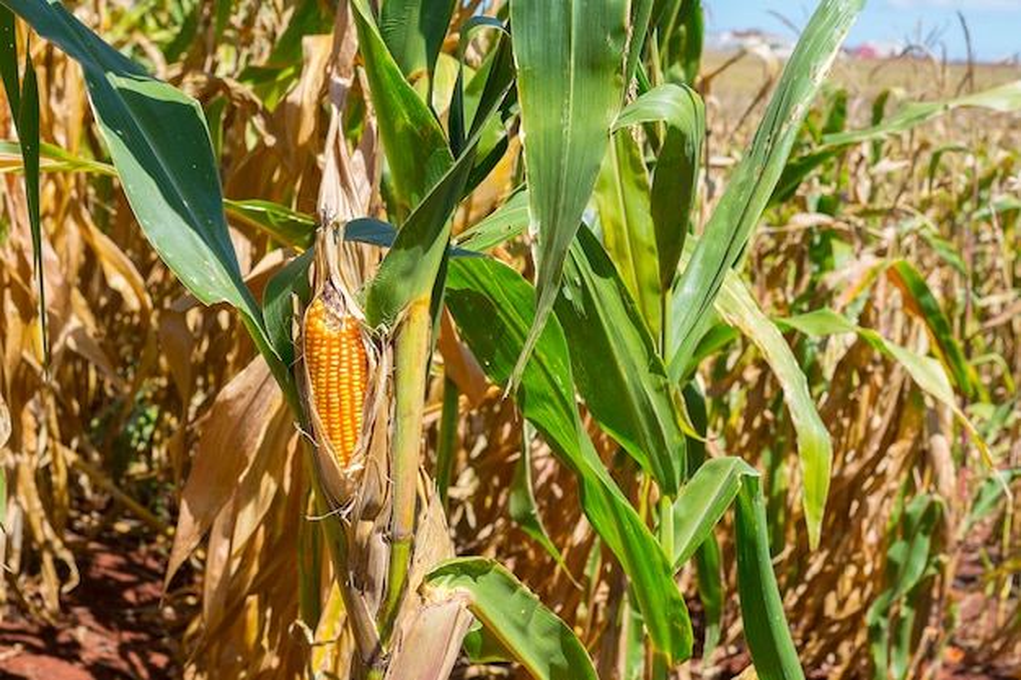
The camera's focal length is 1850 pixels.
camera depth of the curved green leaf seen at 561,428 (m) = 1.57
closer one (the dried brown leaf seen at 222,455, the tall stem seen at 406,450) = tall stem
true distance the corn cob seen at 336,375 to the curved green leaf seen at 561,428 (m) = 0.27
